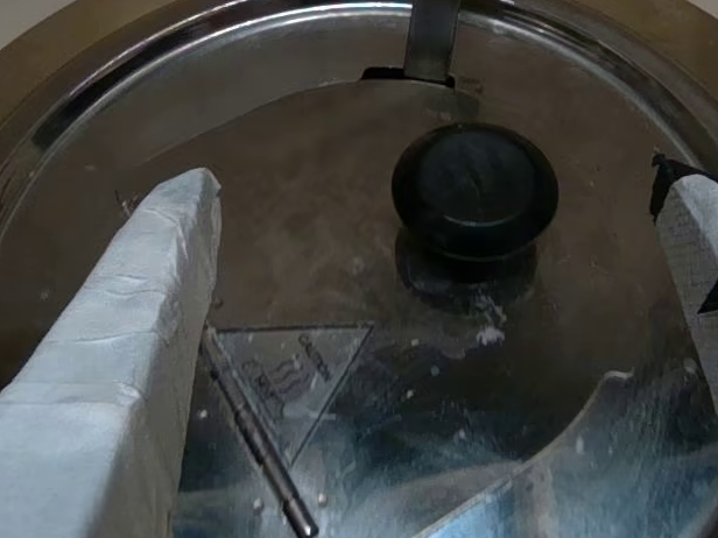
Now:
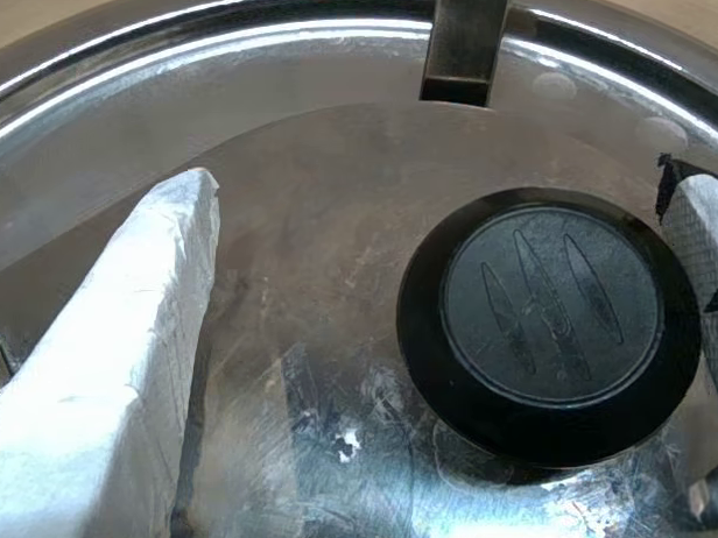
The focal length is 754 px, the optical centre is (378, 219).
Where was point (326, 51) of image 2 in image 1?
[344, 24]
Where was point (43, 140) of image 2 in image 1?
[158, 83]
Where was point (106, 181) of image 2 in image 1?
[200, 109]
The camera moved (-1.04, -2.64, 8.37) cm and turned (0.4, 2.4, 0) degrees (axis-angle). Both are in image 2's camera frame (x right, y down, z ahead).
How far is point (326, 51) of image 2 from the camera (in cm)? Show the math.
Match in image 1: (344, 24)
Lens distortion: small
With the camera's turn undone = (344, 24) rotated by (-0.4, -2.4, 0) degrees = (312, 29)
Parallax in y = 29 - 51 = -22 px
Pixels from centre = 29 - 219 = -190 px
Depth = (focal length * move down - pixels from centre * move ahead) / parallax = (754 * (-2.64) - (-190) * 8.37) / (-22) = (-1990.56 - (-1590.3)) / (-22) = -400.26 / (-22) = 18.2 cm
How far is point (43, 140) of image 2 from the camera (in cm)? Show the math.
Match in image 1: (158, 83)
Lens distortion: small
With the camera's turn undone = (158, 83) rotated by (-0.4, -2.4, 0) degrees = (124, 87)
Parallax in x = 124 - 43 = 81 px
Pixels from centre = 124 - 378 = -254 px
Depth = (focal length * move right - pixels from centre * move ahead) / parallax = (754 * (-1.04) - (-254) * 8.37) / 81 = (-784.16 - (-2125.98)) / 81 = 1341.82 / 81 = 16.6 cm
